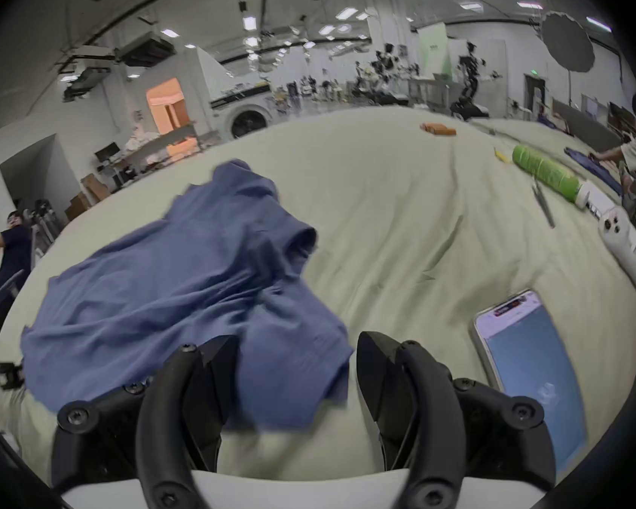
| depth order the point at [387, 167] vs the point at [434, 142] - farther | the point at [434, 142] |
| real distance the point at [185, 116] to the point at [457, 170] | 739.7 centimetres |
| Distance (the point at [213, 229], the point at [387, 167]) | 27.8 centimetres |
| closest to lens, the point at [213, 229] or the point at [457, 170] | the point at [213, 229] |
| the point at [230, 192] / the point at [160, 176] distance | 62.8 centimetres |
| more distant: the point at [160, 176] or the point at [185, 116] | the point at [185, 116] |
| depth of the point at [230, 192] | 28.5 centimetres |
